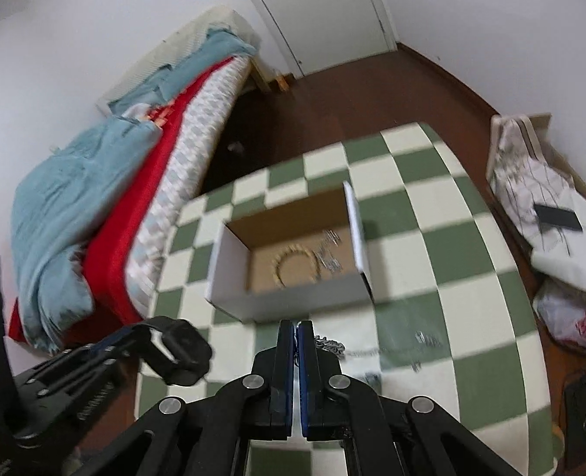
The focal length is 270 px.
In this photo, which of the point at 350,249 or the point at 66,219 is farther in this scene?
the point at 66,219

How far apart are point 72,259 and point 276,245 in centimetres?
57.2

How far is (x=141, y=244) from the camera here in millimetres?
549

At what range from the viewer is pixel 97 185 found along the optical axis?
69.6cm

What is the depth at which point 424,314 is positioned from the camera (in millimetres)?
253

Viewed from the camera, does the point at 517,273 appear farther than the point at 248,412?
Yes

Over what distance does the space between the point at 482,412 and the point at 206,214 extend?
1.803 feet

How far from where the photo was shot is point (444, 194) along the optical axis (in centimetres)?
32.4

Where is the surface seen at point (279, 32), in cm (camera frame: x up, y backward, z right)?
(165.7, -168.8, -11.0)

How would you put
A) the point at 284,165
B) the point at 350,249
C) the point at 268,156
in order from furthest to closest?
the point at 268,156, the point at 284,165, the point at 350,249

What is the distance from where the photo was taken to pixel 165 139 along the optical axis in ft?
2.81

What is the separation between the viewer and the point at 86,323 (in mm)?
591

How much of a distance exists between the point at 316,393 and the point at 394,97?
64.16 inches

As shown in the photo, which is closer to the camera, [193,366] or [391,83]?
[193,366]

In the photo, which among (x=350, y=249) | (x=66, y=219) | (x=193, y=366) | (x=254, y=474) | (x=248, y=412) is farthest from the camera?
(x=66, y=219)

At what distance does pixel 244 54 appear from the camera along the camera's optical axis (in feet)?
5.06

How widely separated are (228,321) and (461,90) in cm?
157.7

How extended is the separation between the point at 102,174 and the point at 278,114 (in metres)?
1.29

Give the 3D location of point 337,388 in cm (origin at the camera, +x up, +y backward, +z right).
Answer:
(-4.6, -7.1, 1.4)

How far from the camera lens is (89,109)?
1.88 m

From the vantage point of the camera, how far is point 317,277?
0.33m

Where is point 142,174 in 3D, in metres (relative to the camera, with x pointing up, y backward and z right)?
(0.214, -0.752, -0.482)

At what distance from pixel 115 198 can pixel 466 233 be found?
34.28 inches
